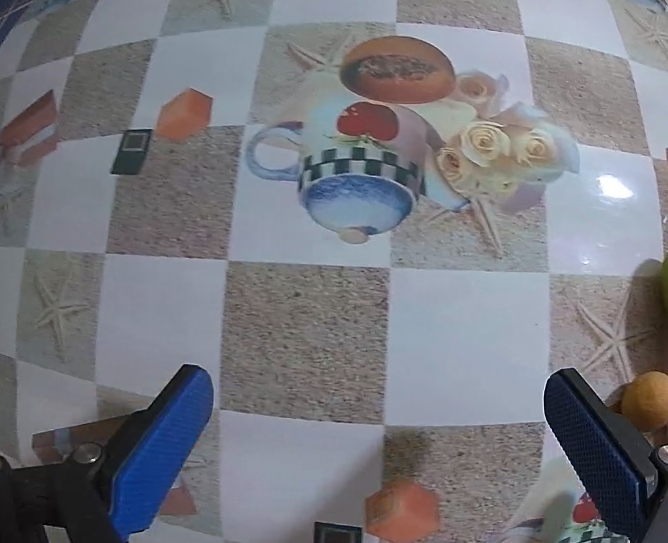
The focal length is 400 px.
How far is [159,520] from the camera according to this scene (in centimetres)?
14.7

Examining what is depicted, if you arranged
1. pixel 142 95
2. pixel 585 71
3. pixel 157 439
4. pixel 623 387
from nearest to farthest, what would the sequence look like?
pixel 157 439
pixel 623 387
pixel 585 71
pixel 142 95

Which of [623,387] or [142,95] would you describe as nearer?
[623,387]

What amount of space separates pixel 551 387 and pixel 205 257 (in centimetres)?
13.9

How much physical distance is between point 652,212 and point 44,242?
311 millimetres

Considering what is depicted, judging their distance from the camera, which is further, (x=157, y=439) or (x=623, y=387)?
(x=623, y=387)

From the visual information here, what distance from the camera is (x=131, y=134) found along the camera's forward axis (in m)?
0.18

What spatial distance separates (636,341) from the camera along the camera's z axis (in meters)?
0.14

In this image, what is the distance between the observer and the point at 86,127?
18.1 cm

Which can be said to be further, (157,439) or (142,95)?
(142,95)

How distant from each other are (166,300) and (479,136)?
15.3 centimetres

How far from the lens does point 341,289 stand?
0.511ft

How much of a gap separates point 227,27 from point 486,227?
6.58 inches

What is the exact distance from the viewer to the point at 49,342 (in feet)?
0.55

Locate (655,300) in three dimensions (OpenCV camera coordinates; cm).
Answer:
(14.7, 1.6, 13.9)

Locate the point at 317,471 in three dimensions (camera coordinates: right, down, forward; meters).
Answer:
(-0.008, 0.080, 0.145)

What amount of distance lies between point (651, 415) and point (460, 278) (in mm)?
101

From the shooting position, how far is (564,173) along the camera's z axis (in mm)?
151

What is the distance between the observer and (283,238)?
161mm

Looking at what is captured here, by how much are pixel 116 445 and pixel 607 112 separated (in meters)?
0.23

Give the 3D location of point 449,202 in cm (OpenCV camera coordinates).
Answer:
(4.7, -2.8, 15.6)

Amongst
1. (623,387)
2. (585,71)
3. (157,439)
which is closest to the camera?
(157,439)

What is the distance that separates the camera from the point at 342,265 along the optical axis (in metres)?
0.16
